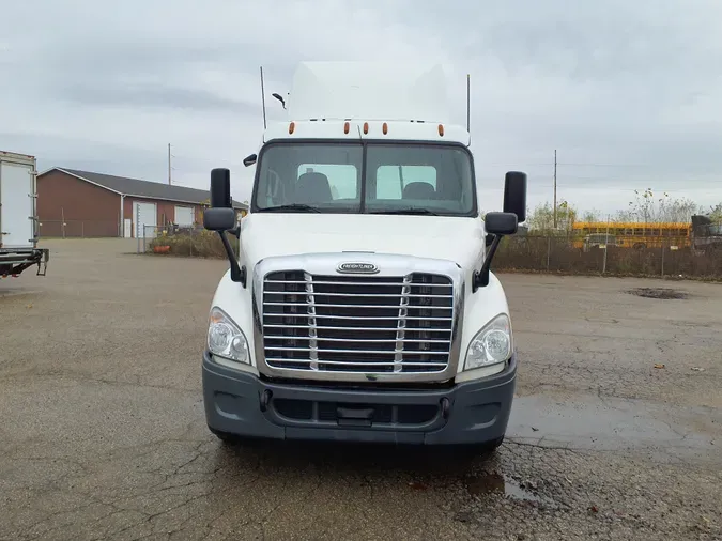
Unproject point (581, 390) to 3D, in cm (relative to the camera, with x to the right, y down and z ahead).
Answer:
(234, 128, 646)

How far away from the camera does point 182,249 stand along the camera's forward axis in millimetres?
30531

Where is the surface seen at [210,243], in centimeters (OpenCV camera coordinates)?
(-730, -132, 2944)

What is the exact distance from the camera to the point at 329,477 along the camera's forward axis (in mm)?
4121

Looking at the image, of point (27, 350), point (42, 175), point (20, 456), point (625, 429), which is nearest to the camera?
point (20, 456)

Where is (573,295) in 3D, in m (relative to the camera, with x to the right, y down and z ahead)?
(5.63, 0.66, 16.06)

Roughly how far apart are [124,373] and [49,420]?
1.62 metres

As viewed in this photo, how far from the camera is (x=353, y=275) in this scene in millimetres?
3764

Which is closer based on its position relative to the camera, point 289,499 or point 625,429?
point 289,499

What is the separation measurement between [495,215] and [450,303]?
3.71ft

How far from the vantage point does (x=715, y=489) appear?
4.05 m

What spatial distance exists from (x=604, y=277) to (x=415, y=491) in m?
20.8

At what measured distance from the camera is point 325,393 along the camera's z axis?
373cm

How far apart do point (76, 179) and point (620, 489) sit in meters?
54.9

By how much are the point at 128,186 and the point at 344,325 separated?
5527 centimetres

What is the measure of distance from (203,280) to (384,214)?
45.4 ft

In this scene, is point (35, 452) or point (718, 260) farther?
point (718, 260)

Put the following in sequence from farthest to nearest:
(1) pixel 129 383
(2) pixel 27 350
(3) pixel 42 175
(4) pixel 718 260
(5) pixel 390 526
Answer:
(3) pixel 42 175 → (4) pixel 718 260 → (2) pixel 27 350 → (1) pixel 129 383 → (5) pixel 390 526

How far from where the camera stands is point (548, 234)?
24.4 m

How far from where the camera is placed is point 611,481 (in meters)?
4.15

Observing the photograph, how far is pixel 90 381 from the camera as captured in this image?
21.1 feet

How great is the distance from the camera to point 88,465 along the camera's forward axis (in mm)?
4230
